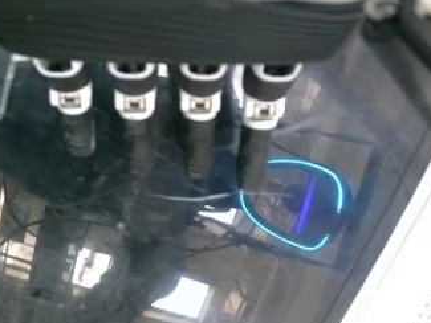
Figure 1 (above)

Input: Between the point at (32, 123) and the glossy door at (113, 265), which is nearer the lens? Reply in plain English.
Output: The point at (32, 123) is closest.
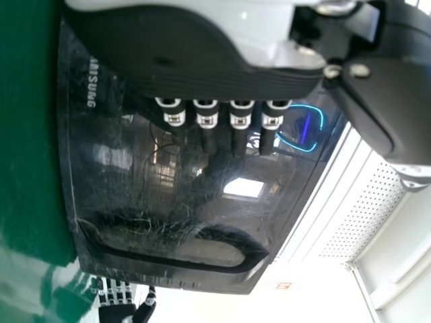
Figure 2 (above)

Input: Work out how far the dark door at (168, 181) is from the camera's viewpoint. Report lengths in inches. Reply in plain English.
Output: About 9.9 inches.
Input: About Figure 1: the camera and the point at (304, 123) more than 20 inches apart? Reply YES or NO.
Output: NO
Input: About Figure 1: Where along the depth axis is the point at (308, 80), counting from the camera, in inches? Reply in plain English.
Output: Roughly 8.4 inches from the viewpoint.
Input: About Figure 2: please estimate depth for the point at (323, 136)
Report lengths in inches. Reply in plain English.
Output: I'd say 9.2 inches.
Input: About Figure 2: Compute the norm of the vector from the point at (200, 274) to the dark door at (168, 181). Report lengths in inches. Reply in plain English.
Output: Just about 4.3 inches.
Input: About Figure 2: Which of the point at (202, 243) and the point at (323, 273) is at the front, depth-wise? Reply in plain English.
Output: The nearer one is the point at (202, 243).
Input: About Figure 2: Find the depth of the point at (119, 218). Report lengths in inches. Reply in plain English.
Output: Maybe 10.7 inches.
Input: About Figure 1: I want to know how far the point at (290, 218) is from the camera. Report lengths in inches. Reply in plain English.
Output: 9.5 inches or so.
